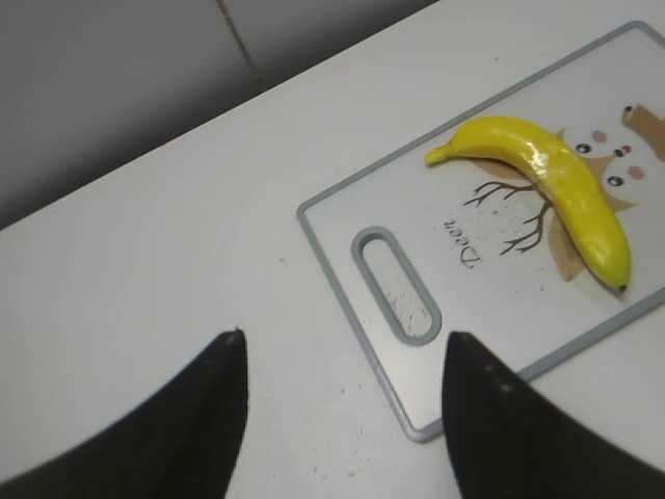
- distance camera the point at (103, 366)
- Its depth is about 46.5cm.
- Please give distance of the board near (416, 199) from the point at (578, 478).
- About 40.5cm apart.
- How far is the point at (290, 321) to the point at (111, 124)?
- Close to 33.1cm.
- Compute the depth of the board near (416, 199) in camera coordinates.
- 46.3cm, roughly.
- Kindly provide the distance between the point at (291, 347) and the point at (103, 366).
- Close to 17.8cm.
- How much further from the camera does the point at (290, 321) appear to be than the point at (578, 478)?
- 37.5cm.
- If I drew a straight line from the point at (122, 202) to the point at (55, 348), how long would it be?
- Looks like 16.1cm.
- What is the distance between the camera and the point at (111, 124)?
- The point at (111, 124) sits about 59.0cm away.
